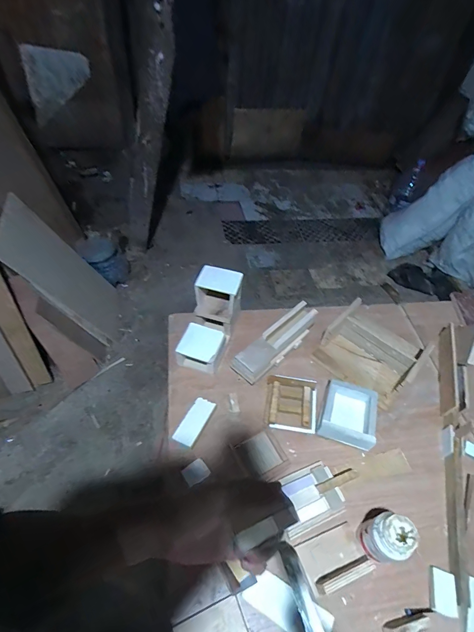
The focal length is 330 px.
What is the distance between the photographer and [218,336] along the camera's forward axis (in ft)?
2.885

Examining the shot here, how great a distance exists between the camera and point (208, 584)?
0.574 metres

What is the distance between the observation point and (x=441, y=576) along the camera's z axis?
1.964ft

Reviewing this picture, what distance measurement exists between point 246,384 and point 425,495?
50.2 cm

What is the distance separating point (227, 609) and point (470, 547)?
51.9 centimetres

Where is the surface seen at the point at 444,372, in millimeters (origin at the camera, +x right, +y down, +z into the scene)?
(616, 170, 930)

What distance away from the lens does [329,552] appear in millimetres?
620

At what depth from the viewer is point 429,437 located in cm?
80.4

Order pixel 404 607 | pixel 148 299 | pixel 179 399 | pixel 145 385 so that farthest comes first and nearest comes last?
pixel 148 299 → pixel 145 385 → pixel 179 399 → pixel 404 607

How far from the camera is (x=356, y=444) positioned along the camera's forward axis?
0.749 m

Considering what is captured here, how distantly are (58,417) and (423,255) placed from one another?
254.2cm

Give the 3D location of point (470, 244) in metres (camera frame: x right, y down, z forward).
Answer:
(1.551, -0.468, 2.138)

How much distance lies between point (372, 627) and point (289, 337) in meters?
0.637

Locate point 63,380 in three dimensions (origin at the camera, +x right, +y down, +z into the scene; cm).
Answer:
(-82.5, 31.6, 160.0)

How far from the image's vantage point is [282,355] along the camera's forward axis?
36.05 inches

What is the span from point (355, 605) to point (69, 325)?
4.775 feet

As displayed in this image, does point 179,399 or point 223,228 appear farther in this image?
point 223,228

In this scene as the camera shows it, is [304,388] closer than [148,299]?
Yes

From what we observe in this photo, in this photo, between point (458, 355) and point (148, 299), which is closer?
point (458, 355)

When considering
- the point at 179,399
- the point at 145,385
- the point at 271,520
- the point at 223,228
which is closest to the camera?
the point at 271,520

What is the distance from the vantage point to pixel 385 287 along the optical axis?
223.7cm

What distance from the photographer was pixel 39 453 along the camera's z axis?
1.335 metres

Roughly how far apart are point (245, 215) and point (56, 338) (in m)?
1.629
